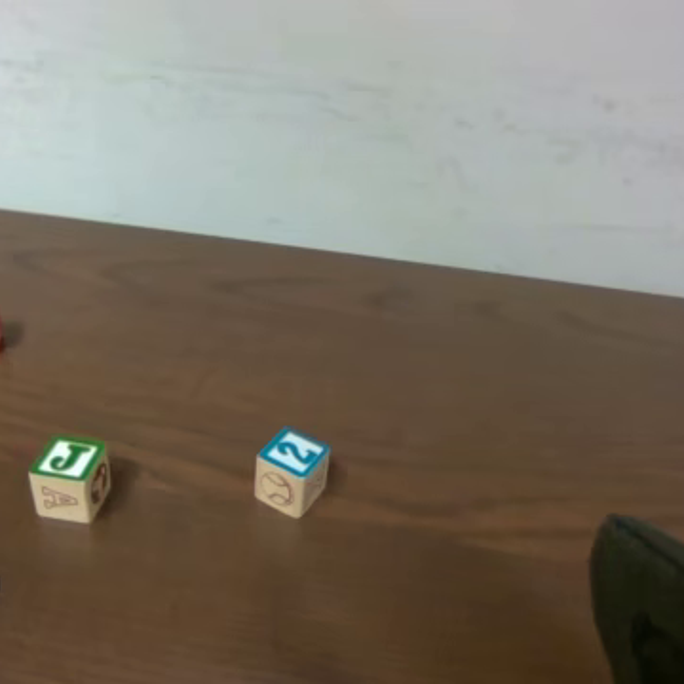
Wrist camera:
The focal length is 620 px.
Input: With a barrier placed midway between the blue block @ (293, 464) and the green block @ (71, 481), which side of it in the image, left or right, would the arm reach to grab the green block @ (71, 481)?
Options: right | left
Output: left
Input: If a person looks straight into the lens, is the blue block @ (293, 464) on their left side relative to the green block @ (71, 481)?
Options: yes | no
Output: yes
